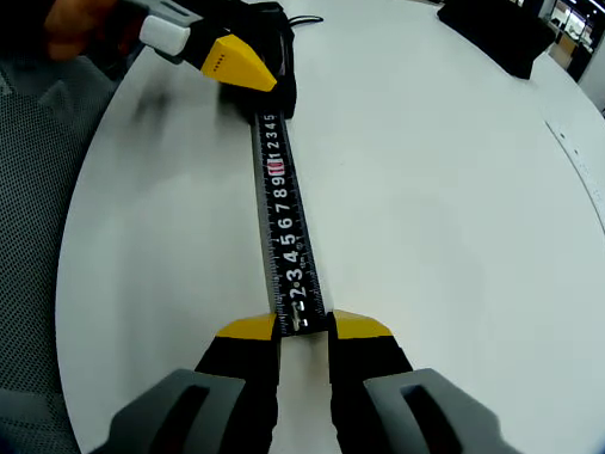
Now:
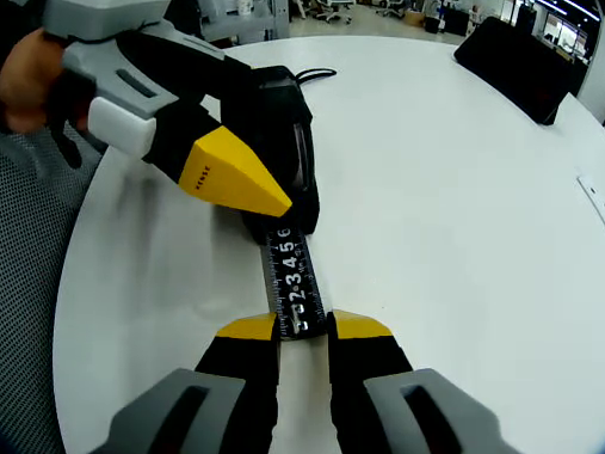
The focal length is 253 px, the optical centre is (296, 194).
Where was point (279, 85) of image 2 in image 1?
[271, 11]
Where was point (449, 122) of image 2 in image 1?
[418, 60]
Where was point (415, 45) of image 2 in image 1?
[402, 4]
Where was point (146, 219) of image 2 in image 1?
[160, 120]
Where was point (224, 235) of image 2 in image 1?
[225, 123]
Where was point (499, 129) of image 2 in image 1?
[468, 71]
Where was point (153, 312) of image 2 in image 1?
[162, 180]
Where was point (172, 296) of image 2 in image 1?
[179, 166]
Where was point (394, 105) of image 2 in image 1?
[370, 45]
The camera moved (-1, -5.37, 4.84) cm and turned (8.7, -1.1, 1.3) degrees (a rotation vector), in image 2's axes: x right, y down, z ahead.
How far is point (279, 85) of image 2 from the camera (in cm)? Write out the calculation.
Match in image 1: (271, 11)
Lens distortion: too large to triangulate
Estimated depth ≈ 11.6 cm
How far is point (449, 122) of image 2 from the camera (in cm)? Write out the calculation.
Match in image 1: (418, 60)
Lens distortion: too large to triangulate
Estimated depth ≈ 23.3 cm
